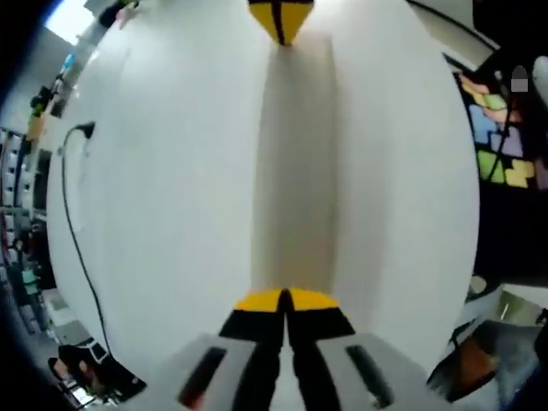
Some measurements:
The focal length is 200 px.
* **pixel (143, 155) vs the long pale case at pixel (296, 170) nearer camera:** the long pale case at pixel (296, 170)
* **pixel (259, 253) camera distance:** 0.15 metres
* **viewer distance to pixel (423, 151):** 0.13 metres
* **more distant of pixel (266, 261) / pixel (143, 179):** pixel (143, 179)
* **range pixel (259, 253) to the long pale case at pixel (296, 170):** 0.07 metres
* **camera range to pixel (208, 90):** 0.17 metres
